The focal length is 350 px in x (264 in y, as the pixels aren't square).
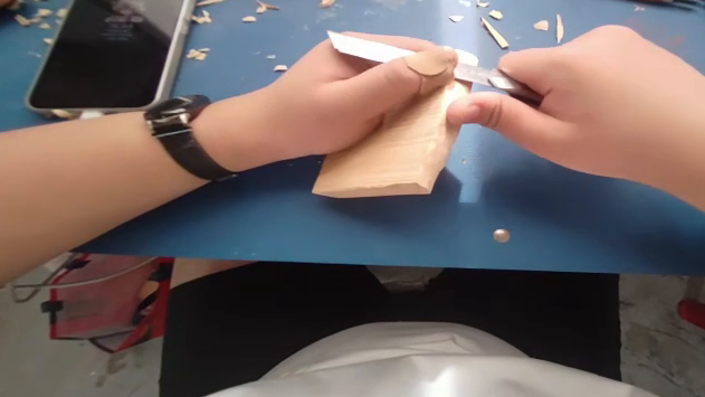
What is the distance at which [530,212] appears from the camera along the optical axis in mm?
210

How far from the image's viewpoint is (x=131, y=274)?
4.094 feet

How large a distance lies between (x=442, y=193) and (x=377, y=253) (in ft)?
0.204

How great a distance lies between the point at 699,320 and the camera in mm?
909

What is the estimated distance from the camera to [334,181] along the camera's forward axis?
0.198m

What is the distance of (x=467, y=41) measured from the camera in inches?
9.26

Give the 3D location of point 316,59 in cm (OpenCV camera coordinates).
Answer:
(-1.9, -9.0, 16.9)

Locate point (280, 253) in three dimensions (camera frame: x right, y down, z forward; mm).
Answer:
(-40, 41, 241)

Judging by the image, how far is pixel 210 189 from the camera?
0.240 meters

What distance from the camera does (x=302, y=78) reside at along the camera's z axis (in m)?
0.169

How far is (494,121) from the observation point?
0.478ft

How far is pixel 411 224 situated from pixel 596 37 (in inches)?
6.60

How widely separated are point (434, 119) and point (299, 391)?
9.64 inches

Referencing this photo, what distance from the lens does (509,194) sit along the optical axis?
0.214 metres

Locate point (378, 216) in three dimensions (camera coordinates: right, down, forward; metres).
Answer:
(0.017, 0.014, 0.226)
